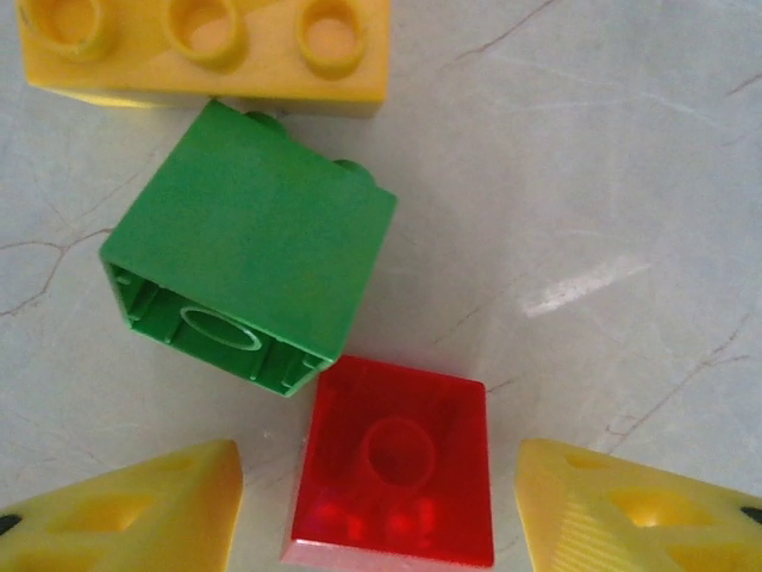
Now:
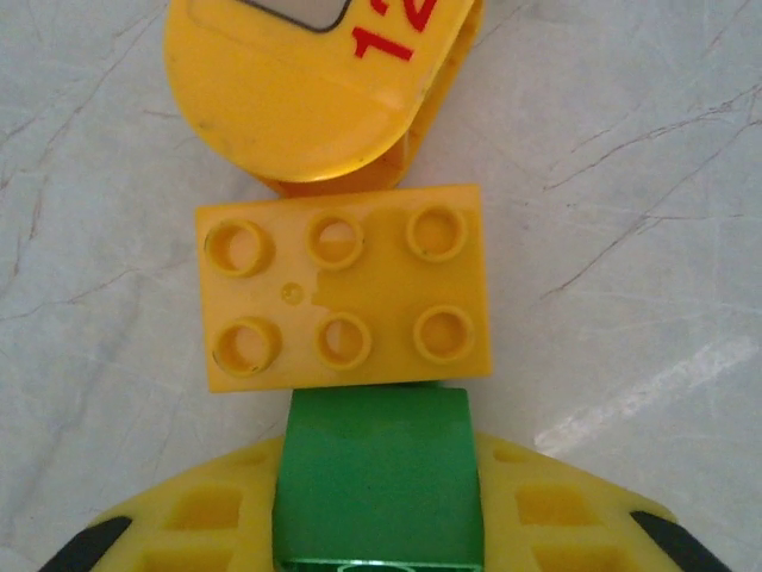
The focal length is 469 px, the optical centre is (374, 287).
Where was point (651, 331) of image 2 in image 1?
[570, 111]
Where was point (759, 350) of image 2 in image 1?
[670, 146]
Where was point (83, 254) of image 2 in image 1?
out of view
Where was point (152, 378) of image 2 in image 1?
out of view
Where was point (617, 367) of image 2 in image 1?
[528, 147]
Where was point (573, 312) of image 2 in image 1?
[491, 77]
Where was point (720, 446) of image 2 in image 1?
[614, 243]
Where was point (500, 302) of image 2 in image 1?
[412, 53]
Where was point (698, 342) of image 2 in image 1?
[614, 130]
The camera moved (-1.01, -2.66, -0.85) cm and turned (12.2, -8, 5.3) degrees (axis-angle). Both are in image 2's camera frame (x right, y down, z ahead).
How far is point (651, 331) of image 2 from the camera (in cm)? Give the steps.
Match in image 1: (570, 111)
Lens distortion: small
Corrected for the turn = (570, 111) rotated by (-12.2, 8, -5.3) degrees = (624, 190)
Parallax in y = 190 - 331 = -141 px
Pixels from centre = 190 - 287 = -97 px
Depth = (focal length * move down - pixels from centre * move ahead) / parallax = (469 * (-2.66) - (-97) * (-0.85)) / (-141) = (-1247.54 - 82.45) / (-141) = -1329.99 / (-141) = 9.4 cm
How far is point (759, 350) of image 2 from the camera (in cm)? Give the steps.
Match in image 1: (670, 146)
Lens distortion: small
Corrected for the turn = (670, 146) rotated by (-12.2, 8, -5.3) degrees = (742, 210)
Parallax in y = 210 - 350 = -140 px
Pixels from centre = 210 - 287 = -77 px
Depth = (focal length * move down - pixels from centre * move ahead) / parallax = (469 * (-2.66) - (-77) * (-0.85)) / (-140) = (-1247.54 - 65.45) / (-140) = -1312.99 / (-140) = 9.4 cm
